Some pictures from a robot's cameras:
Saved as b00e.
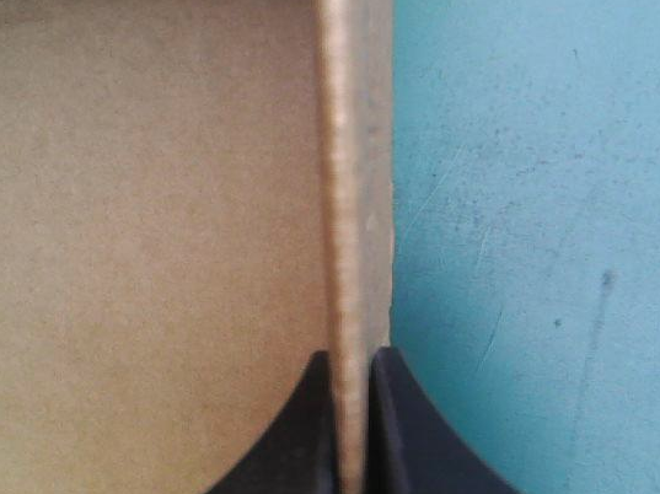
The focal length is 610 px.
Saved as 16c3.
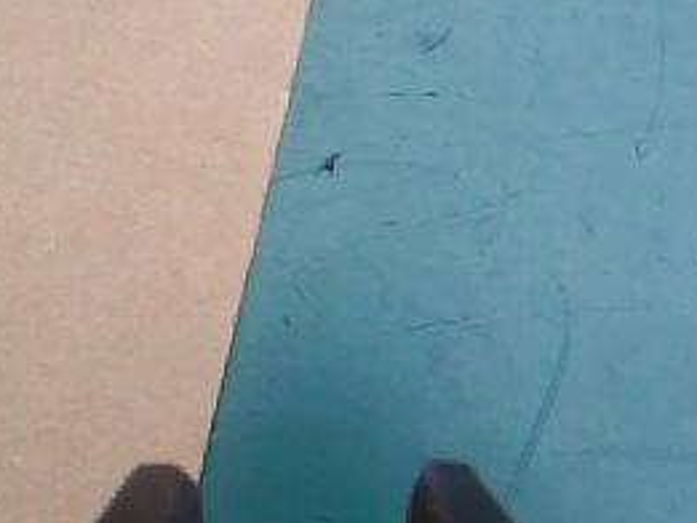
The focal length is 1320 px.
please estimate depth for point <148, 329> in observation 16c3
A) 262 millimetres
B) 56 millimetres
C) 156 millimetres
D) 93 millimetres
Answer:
A)
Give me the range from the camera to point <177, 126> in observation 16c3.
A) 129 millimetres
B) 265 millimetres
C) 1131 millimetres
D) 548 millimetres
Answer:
B)
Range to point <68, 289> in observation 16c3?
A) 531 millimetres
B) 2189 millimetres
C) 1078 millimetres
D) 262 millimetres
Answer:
D)
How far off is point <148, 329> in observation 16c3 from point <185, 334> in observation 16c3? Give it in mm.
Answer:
8 millimetres
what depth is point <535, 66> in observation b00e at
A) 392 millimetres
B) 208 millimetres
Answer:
A)
